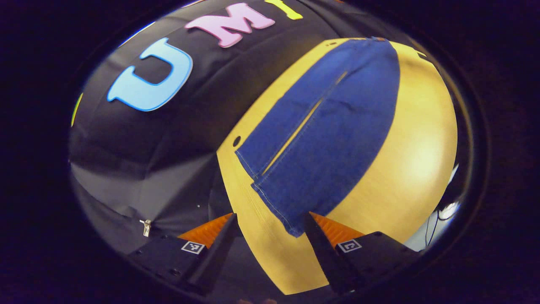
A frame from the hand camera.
Kindly provide the distance between pixel column 363, row 136 and the jeans @ column 325, row 135. -> About 0.082 m
Kindly provide the distance between pixel column 340, row 105 and pixel column 365, row 112. -> About 0.068 m
Kindly provide the distance between pixel column 289, row 154 and pixel column 287, row 67. -> About 0.590 m
Kindly provide the distance between pixel column 351, row 242 and pixel column 367, row 84. -> About 0.358 m
How far does pixel column 367, row 84 lie from the point of view of this shot? -> About 0.222 m
What's the camera depth reading for the jeans @ column 325, row 135? -> About 0.258 m
Tell me by how much pixel column 363, row 136 is farther from the camera than pixel column 351, row 242. -> About 0.134 m
